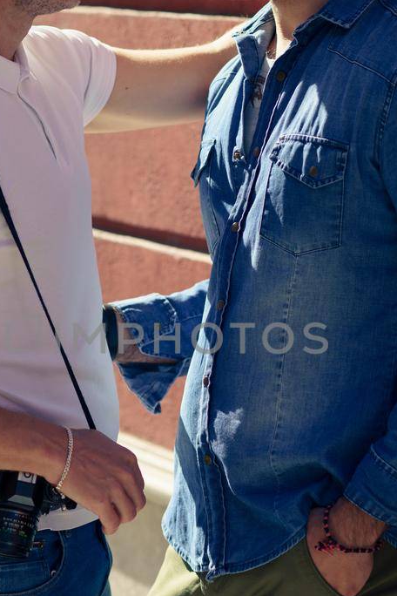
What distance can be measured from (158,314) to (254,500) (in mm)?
544

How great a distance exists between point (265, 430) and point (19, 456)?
0.42 meters

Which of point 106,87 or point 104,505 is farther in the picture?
point 106,87

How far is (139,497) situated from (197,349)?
1.03ft

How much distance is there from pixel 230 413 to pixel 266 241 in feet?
1.01

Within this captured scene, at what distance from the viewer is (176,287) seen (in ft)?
12.4

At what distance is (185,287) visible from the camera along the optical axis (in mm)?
3754

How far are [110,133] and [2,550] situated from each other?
150 centimetres

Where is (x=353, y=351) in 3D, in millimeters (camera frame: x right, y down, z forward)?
(253, 87, 2712)

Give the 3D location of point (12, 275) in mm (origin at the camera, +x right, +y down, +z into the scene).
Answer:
(-314, -38, 2789)

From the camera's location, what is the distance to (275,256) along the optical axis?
9.01 feet

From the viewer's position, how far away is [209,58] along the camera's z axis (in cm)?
340

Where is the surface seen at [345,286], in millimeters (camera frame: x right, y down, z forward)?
(236, -19, 2684)

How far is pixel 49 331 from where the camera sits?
9.35 ft

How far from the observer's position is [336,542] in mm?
2686

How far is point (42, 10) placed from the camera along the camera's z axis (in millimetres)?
2895

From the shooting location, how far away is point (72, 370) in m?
2.89

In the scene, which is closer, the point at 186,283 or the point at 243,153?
the point at 243,153

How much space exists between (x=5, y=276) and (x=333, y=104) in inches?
24.2

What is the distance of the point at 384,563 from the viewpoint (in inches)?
108
